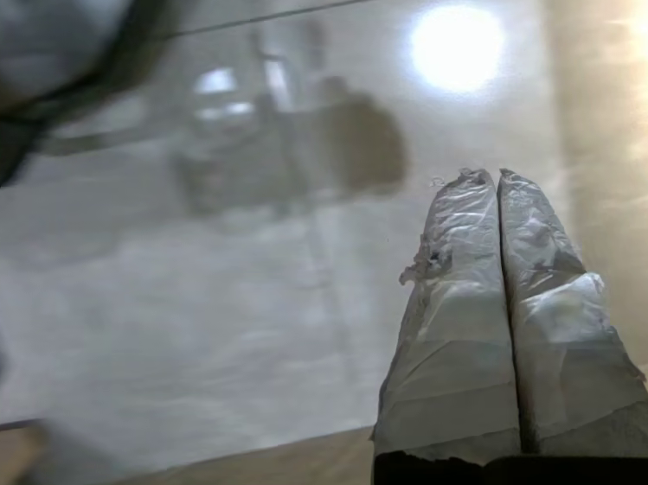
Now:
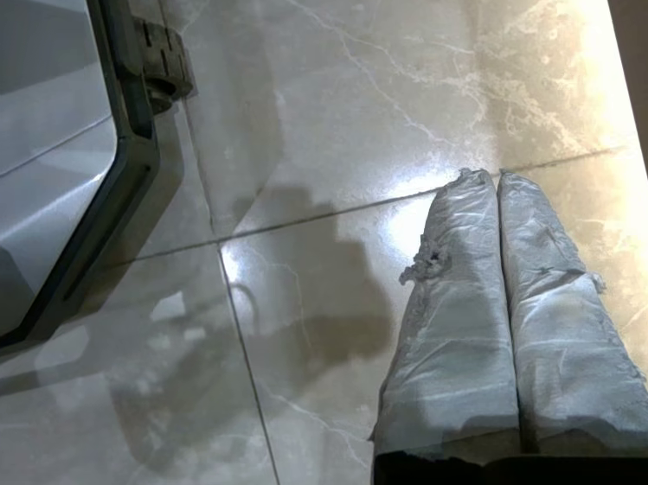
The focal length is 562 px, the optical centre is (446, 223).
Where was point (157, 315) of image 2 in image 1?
[206, 88]
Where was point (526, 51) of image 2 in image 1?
out of view
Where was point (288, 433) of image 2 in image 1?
[325, 203]
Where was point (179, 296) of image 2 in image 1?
[225, 71]
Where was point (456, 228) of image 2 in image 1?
on the gripper
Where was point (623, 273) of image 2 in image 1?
[643, 79]
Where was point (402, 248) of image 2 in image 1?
[434, 38]
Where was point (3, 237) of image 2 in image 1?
out of view
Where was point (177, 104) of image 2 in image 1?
out of view
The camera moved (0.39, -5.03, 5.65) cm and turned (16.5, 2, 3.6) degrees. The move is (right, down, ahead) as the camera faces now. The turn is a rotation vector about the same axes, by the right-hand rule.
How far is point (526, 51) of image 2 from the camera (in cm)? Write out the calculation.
Match in image 1: out of view, so can't triangulate
Estimated depth ≈ 67.0 cm
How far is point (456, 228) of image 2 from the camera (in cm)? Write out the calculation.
Match in image 1: it moves with the camera, so can't triangulate
Estimated depth ≈ 9.9 cm
